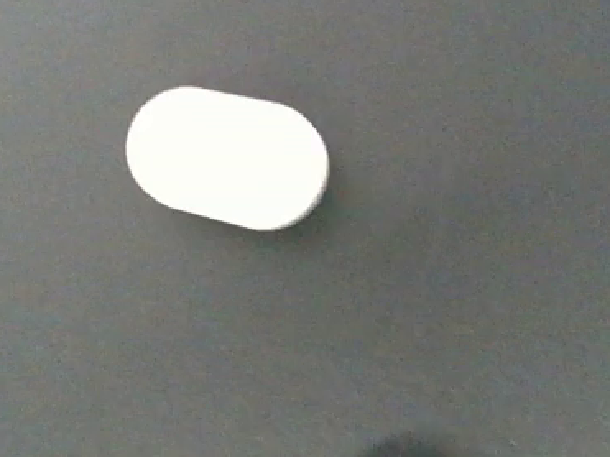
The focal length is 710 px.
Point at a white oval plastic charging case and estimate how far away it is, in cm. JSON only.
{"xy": [224, 152], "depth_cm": 22.1}
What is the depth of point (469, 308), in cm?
21.1
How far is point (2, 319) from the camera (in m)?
0.254
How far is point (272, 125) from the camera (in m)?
0.220
